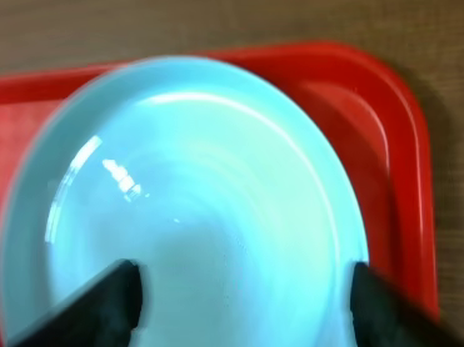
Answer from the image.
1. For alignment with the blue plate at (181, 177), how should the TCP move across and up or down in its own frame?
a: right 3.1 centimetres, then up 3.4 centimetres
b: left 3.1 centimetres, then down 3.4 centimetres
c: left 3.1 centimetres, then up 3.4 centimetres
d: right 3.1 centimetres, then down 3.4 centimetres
b
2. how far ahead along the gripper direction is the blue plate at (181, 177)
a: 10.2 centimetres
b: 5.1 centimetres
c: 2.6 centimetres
a
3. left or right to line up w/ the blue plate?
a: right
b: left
b
